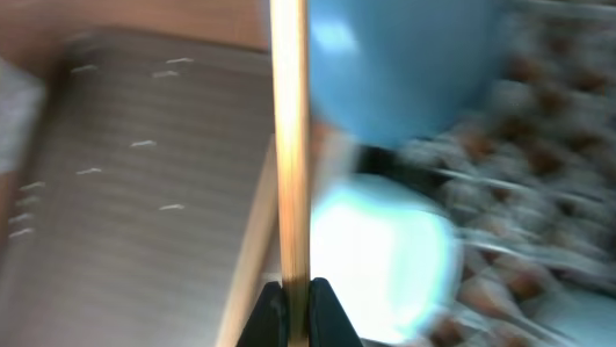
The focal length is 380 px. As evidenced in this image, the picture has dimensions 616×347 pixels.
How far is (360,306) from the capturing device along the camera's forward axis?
23.0cm

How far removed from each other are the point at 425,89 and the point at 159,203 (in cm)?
27.9

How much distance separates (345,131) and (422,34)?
80 millimetres

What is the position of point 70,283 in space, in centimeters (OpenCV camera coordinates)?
(-24.6, 11.4, 38.2)

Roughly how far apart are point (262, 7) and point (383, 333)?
34.0cm

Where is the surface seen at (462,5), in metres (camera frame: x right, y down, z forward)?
(0.102, -0.111, 0.249)

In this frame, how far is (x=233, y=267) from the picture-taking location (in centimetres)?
35.8

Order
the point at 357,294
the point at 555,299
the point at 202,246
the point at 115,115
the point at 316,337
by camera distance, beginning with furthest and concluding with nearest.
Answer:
the point at 115,115, the point at 202,246, the point at 555,299, the point at 357,294, the point at 316,337

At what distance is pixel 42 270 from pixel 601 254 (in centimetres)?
52.4

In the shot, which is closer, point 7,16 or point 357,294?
point 357,294

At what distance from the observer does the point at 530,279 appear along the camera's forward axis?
31.3 centimetres

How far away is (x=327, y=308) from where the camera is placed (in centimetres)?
7.6

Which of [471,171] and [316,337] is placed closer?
[316,337]

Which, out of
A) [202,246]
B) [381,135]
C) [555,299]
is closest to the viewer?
[381,135]

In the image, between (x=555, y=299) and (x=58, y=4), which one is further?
(x=58, y=4)

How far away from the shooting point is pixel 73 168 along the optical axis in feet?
1.323

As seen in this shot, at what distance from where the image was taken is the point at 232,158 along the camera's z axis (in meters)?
0.377

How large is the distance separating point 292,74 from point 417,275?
7.73 inches

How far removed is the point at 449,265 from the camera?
269 mm

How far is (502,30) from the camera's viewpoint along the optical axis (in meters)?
0.281

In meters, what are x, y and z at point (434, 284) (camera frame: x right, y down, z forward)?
(0.086, 0.076, 0.258)

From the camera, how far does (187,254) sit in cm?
36.7

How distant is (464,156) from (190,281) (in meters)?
0.280
